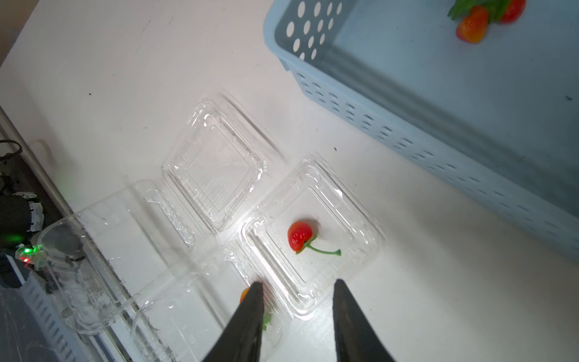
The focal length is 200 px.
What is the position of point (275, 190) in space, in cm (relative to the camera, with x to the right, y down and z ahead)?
(-1.6, 1.1, 21.1)

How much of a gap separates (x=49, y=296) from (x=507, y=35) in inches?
22.93

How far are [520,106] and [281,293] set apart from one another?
0.853 feet

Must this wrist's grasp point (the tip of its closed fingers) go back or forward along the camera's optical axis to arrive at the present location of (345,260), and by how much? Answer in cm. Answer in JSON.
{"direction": "forward", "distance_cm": 9.7}

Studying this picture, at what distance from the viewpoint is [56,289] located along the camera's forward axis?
26.9 centimetres

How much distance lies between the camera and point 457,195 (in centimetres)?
17.4

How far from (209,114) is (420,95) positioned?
0.714 feet

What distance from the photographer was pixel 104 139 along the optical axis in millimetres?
270

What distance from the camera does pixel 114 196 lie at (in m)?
0.260

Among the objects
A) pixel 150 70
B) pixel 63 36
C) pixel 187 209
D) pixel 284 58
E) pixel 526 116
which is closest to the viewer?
pixel 284 58

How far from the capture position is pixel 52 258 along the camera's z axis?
265mm

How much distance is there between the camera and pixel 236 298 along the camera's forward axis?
214 millimetres

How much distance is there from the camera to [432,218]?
0.585 feet

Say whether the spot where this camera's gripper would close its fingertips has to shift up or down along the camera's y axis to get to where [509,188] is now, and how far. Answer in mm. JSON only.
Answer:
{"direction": "up", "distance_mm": 46}

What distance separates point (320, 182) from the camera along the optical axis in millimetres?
201

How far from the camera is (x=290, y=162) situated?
0.209 meters

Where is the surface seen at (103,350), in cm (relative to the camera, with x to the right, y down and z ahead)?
(-23.1, 19.7, 25.0)

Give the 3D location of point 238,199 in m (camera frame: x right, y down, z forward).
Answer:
(-0.055, 0.021, 0.219)

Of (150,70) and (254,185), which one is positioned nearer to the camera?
(254,185)

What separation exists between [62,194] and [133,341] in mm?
211

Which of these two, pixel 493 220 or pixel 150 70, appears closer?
pixel 493 220

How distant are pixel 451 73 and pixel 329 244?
18.1cm

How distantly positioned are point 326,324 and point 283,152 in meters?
0.161

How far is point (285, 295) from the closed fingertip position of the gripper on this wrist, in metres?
0.122

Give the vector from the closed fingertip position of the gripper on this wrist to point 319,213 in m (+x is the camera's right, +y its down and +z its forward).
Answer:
(0.028, -0.020, 0.105)

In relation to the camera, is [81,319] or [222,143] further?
[81,319]

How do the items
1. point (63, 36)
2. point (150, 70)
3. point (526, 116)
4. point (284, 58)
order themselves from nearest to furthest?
point (284, 58) < point (526, 116) < point (150, 70) < point (63, 36)
